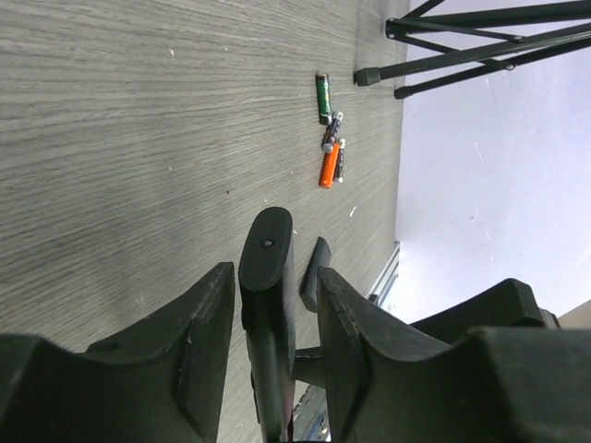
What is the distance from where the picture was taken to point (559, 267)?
0.705m

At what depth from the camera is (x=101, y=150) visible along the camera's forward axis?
15.2cm

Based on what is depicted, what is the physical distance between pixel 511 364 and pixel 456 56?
1.438 feet

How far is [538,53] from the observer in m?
0.484

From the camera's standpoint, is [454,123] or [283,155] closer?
[283,155]

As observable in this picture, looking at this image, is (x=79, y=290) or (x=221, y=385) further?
(x=79, y=290)

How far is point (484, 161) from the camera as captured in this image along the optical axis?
2.295 ft

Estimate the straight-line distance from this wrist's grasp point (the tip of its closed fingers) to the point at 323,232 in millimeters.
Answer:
251

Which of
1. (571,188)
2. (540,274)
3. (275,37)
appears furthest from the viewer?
(540,274)

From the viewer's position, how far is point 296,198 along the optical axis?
32.8 centimetres

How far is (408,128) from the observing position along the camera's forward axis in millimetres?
727

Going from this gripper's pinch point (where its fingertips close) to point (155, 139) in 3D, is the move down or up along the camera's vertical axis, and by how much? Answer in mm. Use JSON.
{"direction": "up", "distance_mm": 56}

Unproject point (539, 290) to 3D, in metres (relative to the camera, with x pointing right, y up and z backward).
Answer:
(0.438, -0.124, -0.727)

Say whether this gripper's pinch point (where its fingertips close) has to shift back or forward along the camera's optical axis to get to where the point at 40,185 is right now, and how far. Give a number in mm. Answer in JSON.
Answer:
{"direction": "back", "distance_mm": 18}

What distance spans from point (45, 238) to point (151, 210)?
0.051 meters

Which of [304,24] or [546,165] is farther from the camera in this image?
[546,165]

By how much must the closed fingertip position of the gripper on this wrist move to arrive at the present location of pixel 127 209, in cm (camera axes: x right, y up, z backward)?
(-6.3, 2.4, -1.9)

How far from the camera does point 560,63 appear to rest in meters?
0.622

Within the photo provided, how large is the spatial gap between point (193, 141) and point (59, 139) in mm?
74

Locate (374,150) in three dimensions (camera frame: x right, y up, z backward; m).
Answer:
(0.107, 0.096, -0.547)

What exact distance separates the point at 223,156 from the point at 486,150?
0.600m

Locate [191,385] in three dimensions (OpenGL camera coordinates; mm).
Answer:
(-19, -30, -73)

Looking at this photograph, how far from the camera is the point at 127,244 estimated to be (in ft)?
0.557

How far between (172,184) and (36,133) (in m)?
0.069

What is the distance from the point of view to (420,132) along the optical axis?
722 millimetres

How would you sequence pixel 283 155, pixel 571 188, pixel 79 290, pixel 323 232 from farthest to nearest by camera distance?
pixel 571 188
pixel 323 232
pixel 283 155
pixel 79 290

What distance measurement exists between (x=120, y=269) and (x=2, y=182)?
60 mm
